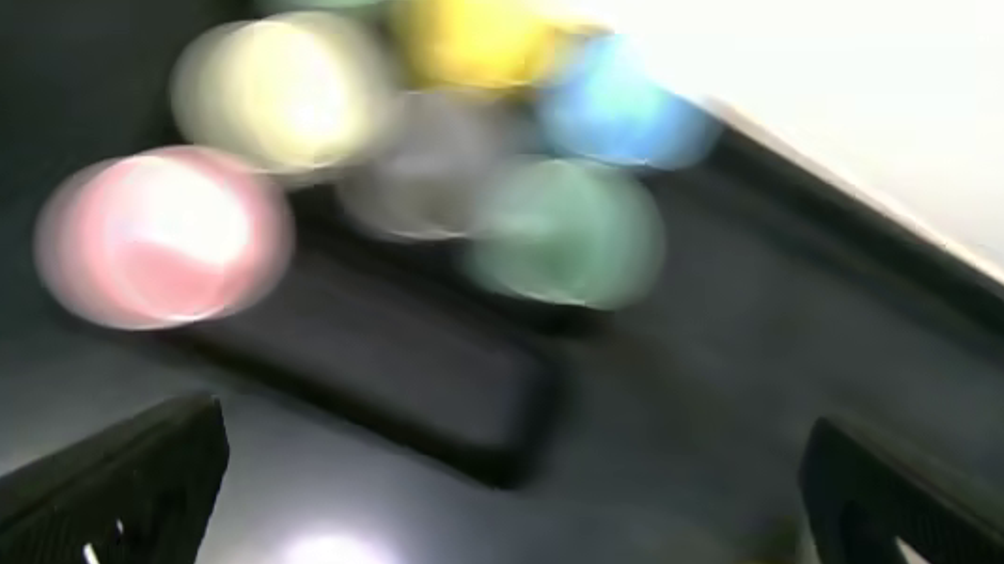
Toward the cream cup at x=277, y=93 in the image: is the pink cup at x=166, y=237 moved up or down?
Options: down | up
up

Which way across the photo must the pink cup at x=166, y=237 be dragged so that it reaches the rack at x=401, y=356? Answer right or left.
Options: left | right
right

Based on the photo, is the cream cup at x=277, y=93 too wide to grip with fingers that open to 50 mm?
Options: Yes | No
Yes

